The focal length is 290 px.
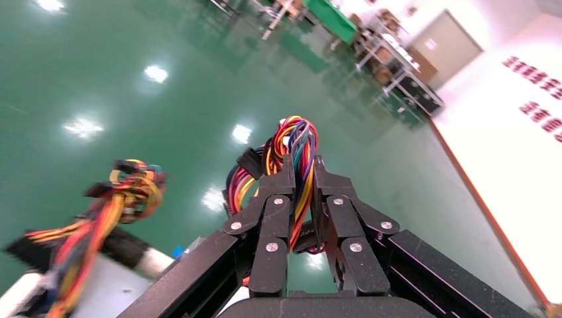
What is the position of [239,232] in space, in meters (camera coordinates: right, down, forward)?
(-0.014, 0.024, 0.097)

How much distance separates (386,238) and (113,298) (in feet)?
0.712

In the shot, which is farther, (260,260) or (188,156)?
(188,156)

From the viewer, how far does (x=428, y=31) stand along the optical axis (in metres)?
5.357

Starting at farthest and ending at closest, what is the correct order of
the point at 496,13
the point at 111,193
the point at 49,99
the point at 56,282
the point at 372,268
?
the point at 496,13 > the point at 49,99 > the point at 111,193 > the point at 56,282 > the point at 372,268

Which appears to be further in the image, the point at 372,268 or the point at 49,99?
the point at 49,99

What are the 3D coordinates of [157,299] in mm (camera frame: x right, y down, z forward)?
(-32, 35, 72)

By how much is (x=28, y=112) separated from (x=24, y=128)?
0.311 feet

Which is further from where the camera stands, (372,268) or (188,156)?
(188,156)

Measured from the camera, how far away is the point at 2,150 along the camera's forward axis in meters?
1.112

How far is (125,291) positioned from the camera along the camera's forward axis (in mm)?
225

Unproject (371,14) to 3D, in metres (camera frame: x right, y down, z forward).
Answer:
(1.604, -2.684, 5.203)

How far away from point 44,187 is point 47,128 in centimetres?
30.7

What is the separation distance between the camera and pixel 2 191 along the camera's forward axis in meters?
1.036

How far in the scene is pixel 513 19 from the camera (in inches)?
197.08

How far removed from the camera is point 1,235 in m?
0.966

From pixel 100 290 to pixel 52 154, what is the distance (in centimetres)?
132.5

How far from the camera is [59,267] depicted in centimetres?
19.3

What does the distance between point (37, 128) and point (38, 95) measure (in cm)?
20.1

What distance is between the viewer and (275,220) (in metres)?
0.101

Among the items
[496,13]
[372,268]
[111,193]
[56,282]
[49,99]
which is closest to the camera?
[372,268]

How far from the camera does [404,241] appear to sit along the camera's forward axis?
92 mm

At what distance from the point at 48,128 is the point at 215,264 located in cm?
157.9
